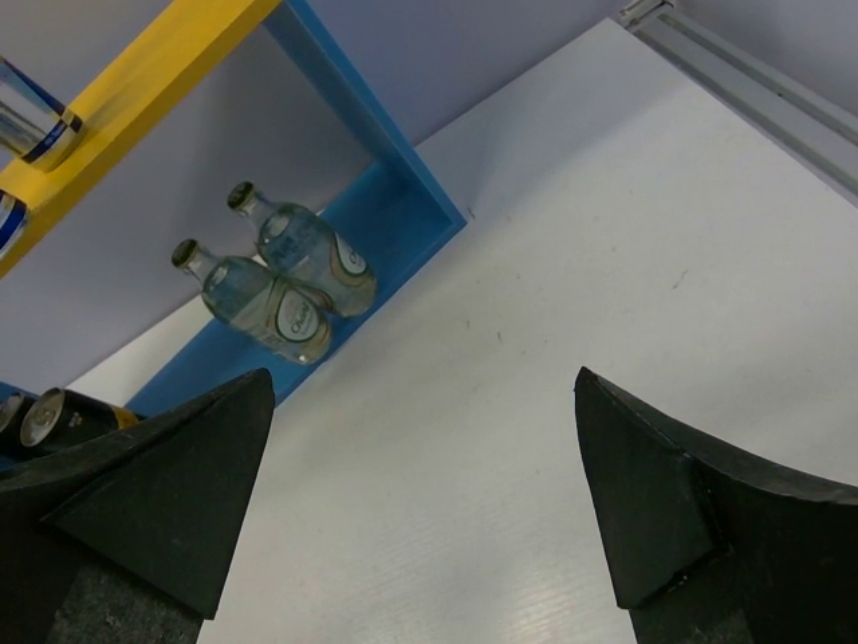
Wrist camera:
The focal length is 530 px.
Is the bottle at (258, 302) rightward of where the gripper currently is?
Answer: nope
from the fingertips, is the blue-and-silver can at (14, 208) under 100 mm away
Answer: nope
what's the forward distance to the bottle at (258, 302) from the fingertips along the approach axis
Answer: 0.228 m
